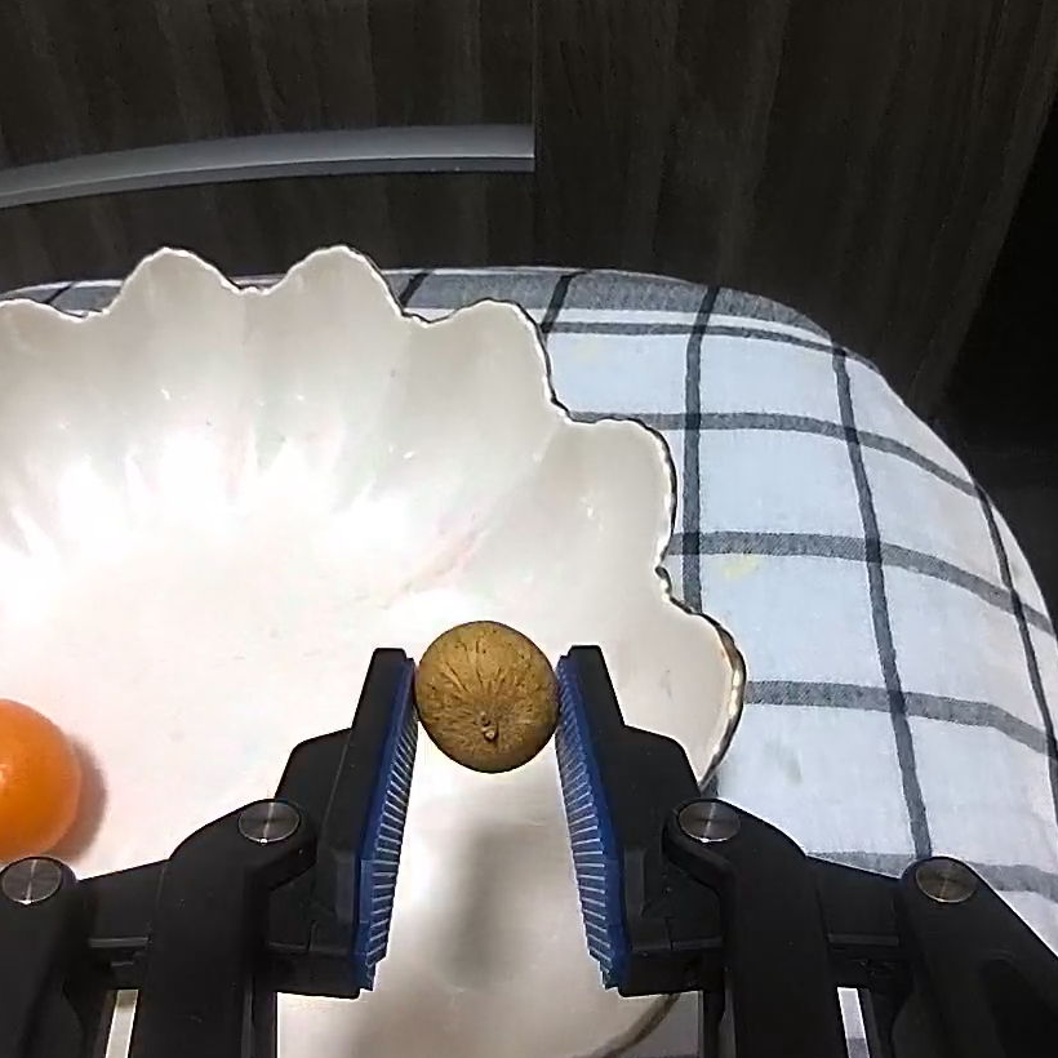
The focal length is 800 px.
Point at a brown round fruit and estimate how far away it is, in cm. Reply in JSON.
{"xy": [484, 683], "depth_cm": 10.8}
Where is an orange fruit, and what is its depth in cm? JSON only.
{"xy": [4, 770], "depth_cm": 16.2}
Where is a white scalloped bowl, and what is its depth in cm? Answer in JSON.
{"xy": [161, 520], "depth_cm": 25.8}
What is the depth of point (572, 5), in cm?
48.4
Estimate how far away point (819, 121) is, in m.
0.533
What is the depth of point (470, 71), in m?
0.527
